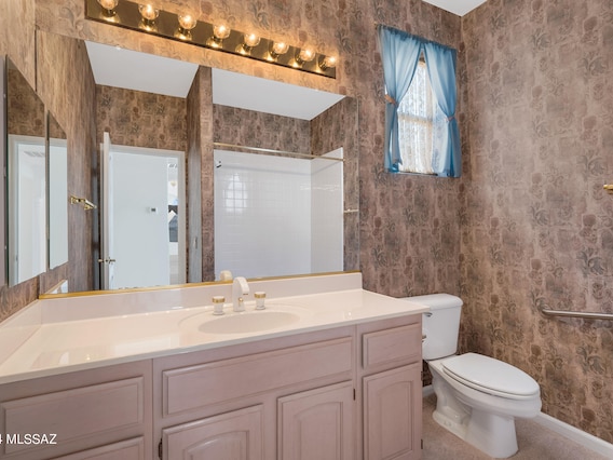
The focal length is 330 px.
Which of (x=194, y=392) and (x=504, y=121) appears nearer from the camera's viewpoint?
(x=194, y=392)

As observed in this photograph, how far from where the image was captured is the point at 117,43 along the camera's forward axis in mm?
1499

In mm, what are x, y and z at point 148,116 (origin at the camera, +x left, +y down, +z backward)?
(750, -540, -1551)

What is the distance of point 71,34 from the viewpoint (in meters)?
1.43

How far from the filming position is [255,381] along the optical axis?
3.85ft

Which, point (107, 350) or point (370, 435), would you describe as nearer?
point (107, 350)

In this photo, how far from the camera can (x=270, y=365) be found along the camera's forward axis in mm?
1205

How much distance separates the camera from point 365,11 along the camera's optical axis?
212cm

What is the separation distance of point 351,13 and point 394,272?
1709mm

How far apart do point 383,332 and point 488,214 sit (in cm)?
137

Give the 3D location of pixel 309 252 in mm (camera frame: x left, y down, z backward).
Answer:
(-17, 131, -1908)

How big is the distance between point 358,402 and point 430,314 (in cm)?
91

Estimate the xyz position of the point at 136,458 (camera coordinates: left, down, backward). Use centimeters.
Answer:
(52, 70, -100)

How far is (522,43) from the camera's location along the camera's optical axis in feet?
6.83

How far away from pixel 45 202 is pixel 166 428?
3.04 ft

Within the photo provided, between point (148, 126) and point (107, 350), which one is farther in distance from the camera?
point (148, 126)

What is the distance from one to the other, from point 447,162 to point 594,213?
0.89 metres

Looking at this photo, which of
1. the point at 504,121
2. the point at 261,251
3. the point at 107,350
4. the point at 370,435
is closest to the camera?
the point at 107,350

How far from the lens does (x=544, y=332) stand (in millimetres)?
1995

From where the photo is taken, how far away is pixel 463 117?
2.46 metres

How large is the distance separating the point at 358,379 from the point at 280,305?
518 millimetres

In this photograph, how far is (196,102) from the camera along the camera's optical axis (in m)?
1.66

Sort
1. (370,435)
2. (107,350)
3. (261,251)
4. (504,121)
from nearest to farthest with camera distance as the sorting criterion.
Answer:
1. (107,350)
2. (370,435)
3. (261,251)
4. (504,121)
